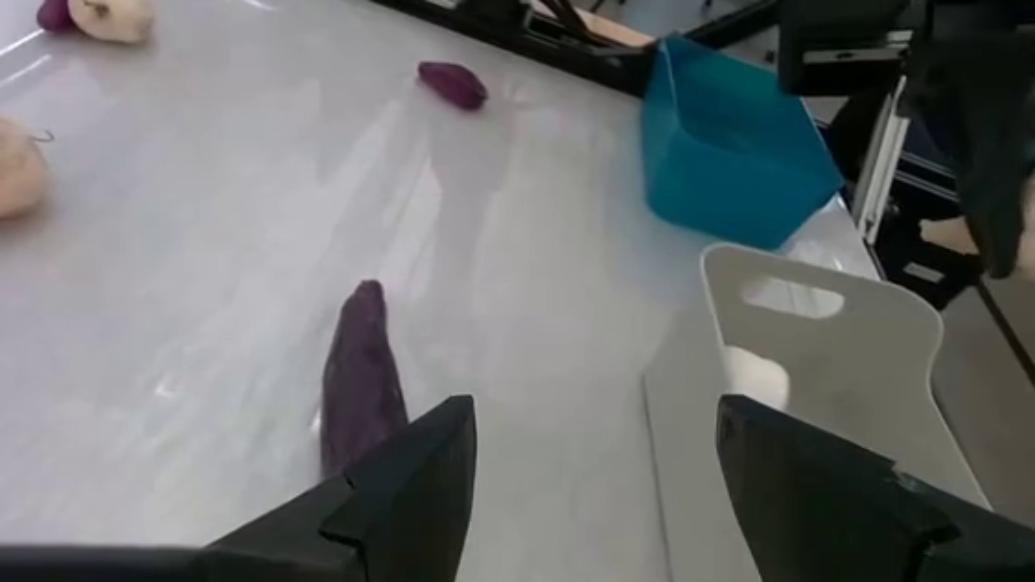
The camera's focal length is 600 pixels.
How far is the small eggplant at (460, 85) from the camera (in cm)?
47.1
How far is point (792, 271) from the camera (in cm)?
30.1
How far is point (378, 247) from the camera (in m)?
0.328
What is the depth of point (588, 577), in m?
0.242
